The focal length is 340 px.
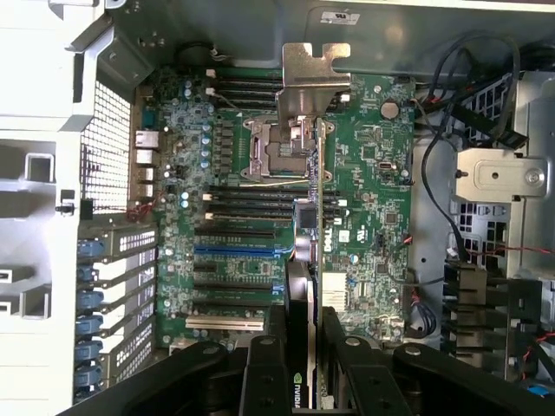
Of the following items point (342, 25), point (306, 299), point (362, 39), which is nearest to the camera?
point (306, 299)

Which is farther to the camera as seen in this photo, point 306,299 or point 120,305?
point 120,305

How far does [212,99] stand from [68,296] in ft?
0.80

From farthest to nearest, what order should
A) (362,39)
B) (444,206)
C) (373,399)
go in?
1. (444,206)
2. (362,39)
3. (373,399)

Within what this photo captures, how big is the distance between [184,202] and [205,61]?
0.15 meters

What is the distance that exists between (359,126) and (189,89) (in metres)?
0.20

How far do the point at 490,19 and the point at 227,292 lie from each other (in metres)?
0.35

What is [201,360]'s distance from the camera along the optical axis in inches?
4.02

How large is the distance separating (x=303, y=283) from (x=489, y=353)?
0.893ft

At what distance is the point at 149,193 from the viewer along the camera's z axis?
0.37 metres

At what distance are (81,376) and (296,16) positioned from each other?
1.090 ft

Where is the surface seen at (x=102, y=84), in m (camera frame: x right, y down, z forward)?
(-0.140, -0.102, 0.272)

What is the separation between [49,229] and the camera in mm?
399

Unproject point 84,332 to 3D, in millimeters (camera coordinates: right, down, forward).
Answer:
(-149, 93, 261)

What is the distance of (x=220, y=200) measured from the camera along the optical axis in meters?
0.38

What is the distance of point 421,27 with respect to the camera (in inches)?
11.17

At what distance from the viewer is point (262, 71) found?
383mm

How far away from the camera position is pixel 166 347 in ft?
1.27

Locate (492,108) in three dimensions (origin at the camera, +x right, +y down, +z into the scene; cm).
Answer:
(21.7, -10.4, 34.3)

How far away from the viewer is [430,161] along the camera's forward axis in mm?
401

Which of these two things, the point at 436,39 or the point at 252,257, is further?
the point at 252,257

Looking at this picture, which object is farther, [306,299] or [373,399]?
[306,299]

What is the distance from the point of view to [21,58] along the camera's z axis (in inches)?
15.79
